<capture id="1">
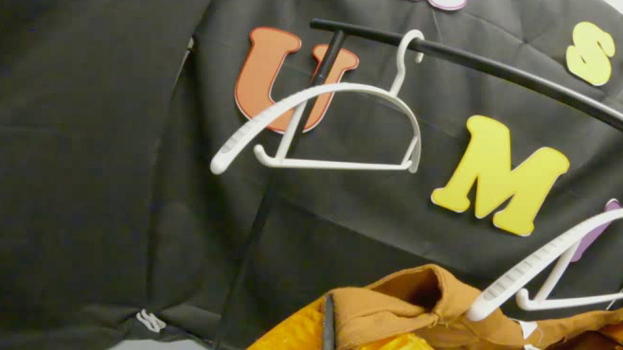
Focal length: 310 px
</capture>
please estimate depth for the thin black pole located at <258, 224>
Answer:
approximately 435 millimeters
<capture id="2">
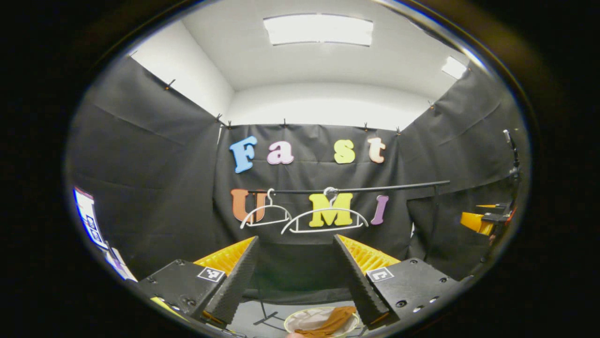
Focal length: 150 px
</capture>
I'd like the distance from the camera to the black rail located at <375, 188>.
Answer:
approximately 417 millimeters
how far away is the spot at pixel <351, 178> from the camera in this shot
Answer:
approximately 1030 millimeters
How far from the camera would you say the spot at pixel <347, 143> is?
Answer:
approximately 1102 millimeters
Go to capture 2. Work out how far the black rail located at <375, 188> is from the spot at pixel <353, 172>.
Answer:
approximately 647 millimeters
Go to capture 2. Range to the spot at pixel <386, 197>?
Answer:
approximately 951 millimeters
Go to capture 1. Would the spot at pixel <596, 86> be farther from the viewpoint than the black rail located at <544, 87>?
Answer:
yes
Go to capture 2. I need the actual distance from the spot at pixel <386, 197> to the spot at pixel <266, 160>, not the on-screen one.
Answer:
approximately 950 millimeters
